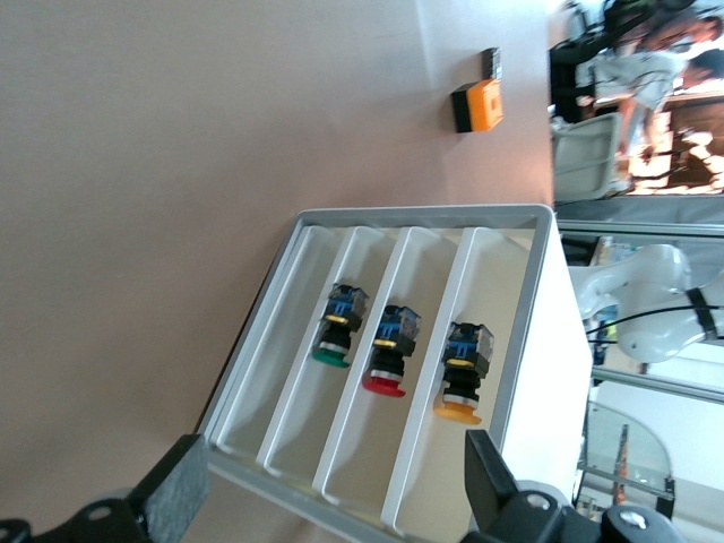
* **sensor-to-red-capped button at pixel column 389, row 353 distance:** 38.5 centimeters
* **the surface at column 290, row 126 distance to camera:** 49.3 centimeters
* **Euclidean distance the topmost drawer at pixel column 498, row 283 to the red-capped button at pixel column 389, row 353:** 11.4 centimeters
